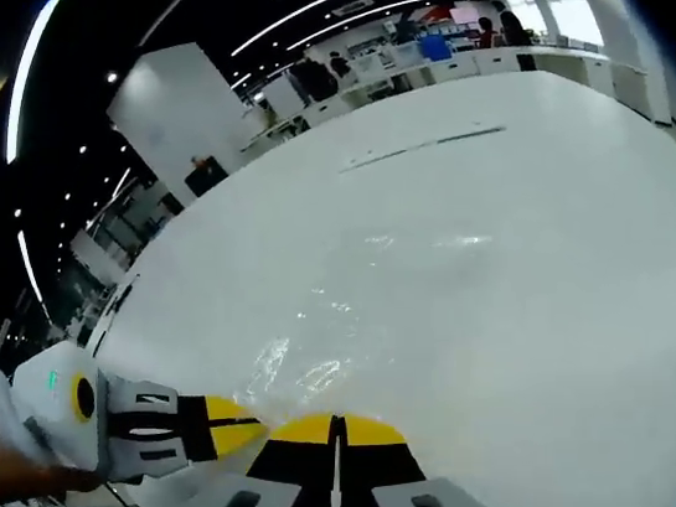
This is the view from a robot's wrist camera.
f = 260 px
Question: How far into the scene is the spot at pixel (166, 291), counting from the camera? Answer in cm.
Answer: 52.5

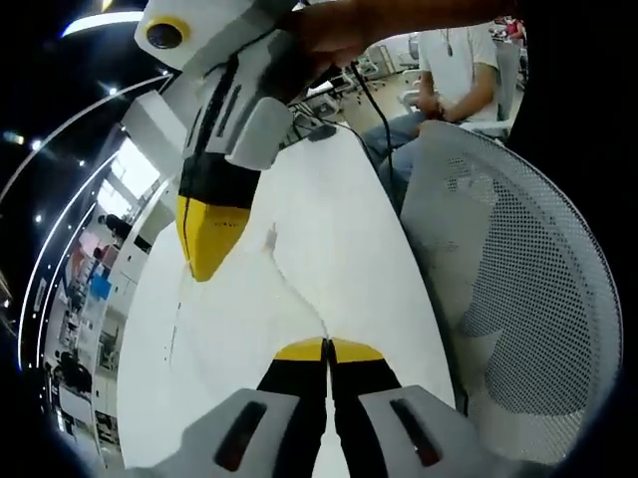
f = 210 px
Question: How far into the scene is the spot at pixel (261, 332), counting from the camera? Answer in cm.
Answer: 31.5

